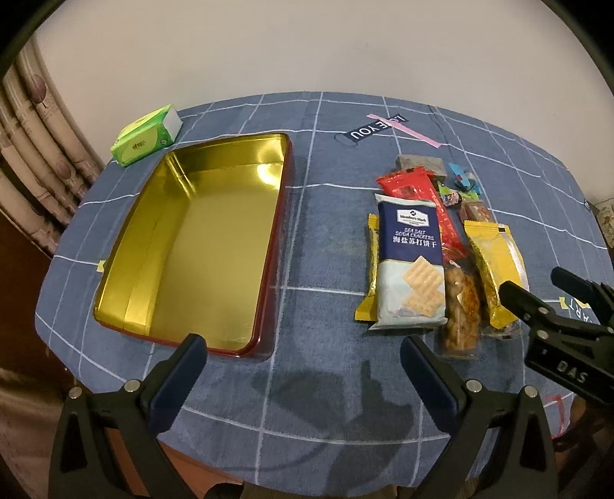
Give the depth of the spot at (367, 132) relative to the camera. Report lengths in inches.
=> about 12.2 inches
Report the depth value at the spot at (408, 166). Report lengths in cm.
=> about 23.5 centimeters
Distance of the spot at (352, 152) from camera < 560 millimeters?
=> yes
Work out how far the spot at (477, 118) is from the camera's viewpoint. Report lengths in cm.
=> about 34.6 centimeters
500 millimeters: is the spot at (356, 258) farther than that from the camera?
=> no
